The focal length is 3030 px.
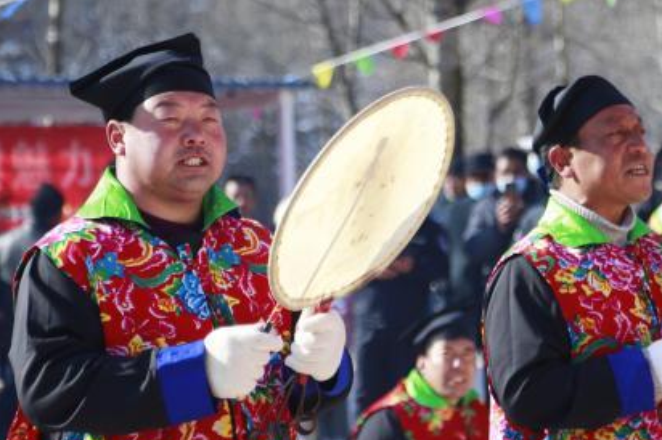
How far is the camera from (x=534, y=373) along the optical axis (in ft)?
20.4

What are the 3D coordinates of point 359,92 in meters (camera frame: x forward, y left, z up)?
(54.68, -0.51, 2.30)

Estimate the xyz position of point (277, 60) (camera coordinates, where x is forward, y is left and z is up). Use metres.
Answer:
(59.07, 1.05, 3.11)

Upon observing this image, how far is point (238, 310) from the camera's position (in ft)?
19.3

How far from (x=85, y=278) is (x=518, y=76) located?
38.8 m

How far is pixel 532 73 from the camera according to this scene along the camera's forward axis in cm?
5307

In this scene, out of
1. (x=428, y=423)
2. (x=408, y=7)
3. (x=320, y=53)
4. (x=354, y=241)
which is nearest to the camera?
(x=354, y=241)

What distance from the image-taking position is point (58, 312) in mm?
5617

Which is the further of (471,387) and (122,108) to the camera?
(471,387)

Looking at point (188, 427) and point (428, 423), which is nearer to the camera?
point (188, 427)

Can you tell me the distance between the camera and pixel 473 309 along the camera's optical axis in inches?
421

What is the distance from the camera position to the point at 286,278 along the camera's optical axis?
5330mm

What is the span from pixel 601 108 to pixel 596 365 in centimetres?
70

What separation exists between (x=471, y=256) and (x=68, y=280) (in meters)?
12.3

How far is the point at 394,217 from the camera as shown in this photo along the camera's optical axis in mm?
5531

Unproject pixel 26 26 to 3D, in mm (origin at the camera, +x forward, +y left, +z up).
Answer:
(55062, 5515, 3507)

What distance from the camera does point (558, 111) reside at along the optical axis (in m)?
6.66

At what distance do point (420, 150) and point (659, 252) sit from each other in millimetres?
1266

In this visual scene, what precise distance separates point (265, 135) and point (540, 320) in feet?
146

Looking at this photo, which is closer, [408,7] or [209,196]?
[209,196]

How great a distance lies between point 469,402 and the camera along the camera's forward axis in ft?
31.9

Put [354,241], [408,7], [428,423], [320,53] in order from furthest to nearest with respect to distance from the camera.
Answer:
[320,53]
[408,7]
[428,423]
[354,241]

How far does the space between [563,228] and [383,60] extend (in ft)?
168
